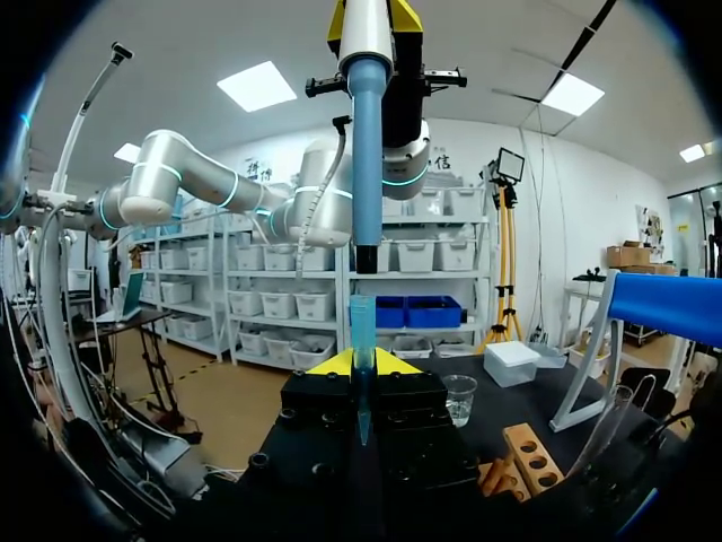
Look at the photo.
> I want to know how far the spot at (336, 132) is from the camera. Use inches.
Roughly 94.9 inches from the viewpoint.
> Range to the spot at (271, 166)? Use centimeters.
Close to 252.2 centimeters.
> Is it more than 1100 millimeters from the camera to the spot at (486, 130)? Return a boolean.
true
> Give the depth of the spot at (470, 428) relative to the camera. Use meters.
0.308 meters or so.
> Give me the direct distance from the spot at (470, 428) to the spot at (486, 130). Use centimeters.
They're about 285.1 centimeters apart.
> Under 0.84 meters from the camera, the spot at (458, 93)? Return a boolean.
false
